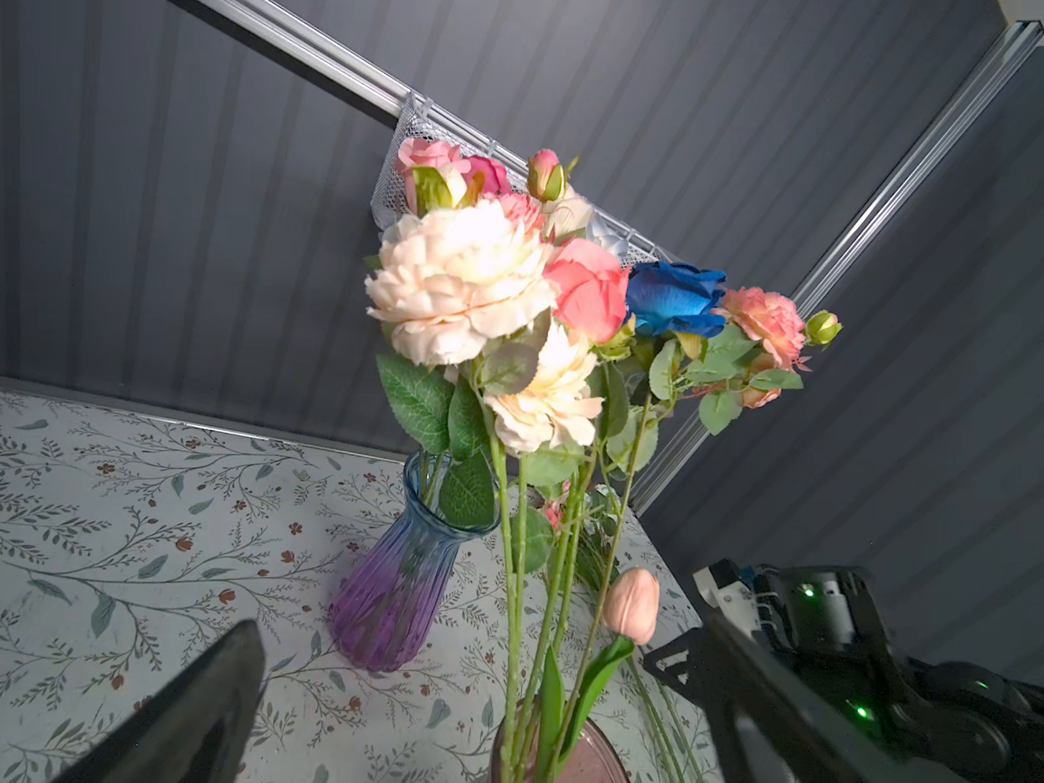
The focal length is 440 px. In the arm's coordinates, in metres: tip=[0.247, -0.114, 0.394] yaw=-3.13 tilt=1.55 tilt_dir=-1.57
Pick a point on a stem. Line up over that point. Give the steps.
Stem: at (559, 752)
Spot straight below the gripper: below the picture
Gap right in the picture ≈ 0.138 m
Gap up in the picture ≈ 0.079 m
Picture right, in the arm's axes = (cos(yaw), sin(yaw)) = (cos(-3.13), sin(-3.13)) = (-1.000, -0.012)
Picture up, in the arm's axes = (-sin(yaw), cos(yaw)) = (0.012, -1.000)
Move = gap right · picture right + gap up · picture up = 0.138 · (-1.000, -0.012) + 0.079 · (0.012, -1.000) = (-0.137, -0.081) m
New position = tip + move = (0.247, -0.114) + (-0.137, -0.081) = (0.110, -0.195) m
Length of the move = √((-0.137)² + (-0.081)²) = 0.159 m
Lined up before the move (within 0.02 m)? 0.159 ≥ 0.02, so no
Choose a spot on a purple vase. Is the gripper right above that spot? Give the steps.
Purple vase: at (389, 596)
Spot straight below the gripper: below the picture
Gap right in the picture ≈ 0.044 m
Gap up in the picture ≈ 0.228 m
Picture right, in the arm's axes = (cos(yaw), sin(yaw)) = (cos(-3.13), sin(-3.13)) = (-1.000, -0.012)
Picture up, in the arm's axes = (-sin(yaw), cos(yaw)) = (0.012, -1.000)
Move = gap right · picture right + gap up · picture up = 0.044 · (-1.000, -0.012) + 0.228 · (0.012, -1.000) = (-0.041, -0.229) m
New position = tip + move = (0.247, -0.114) + (-0.041, -0.229) = (0.206, -0.343) m
Length of the move = √((-0.041)² + (-0.229)²) = 0.233 m
Lined up (within 0.02 m)? 0.233 ≥ 0.02, so no
